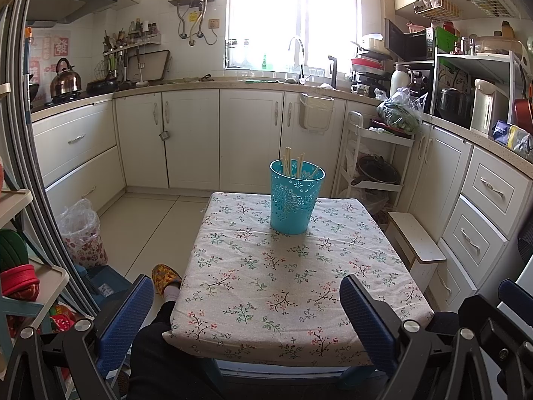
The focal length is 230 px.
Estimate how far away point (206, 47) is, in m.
1.455
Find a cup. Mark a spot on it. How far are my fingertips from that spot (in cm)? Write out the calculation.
Where the fingertips would meet: pixel (245, 272), depth ≈ 13.1 cm
Cup: pixel (296, 203), depth ≈ 51.3 cm
Forward = object depth − fingertip depth = 51.3 − 13.1 = 38.2 cm
Right of the fingertips ≈ 11.4 cm
Down from the fingertips ≈ -5.5 cm
Distance = √(forward² + right² + down²) = √(38.2² + 11.4² + (-5.5)²) = 40.2 cm
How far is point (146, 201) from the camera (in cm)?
151.5
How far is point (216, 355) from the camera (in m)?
0.320
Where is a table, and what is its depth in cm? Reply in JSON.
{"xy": [285, 328], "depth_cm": 33.8}
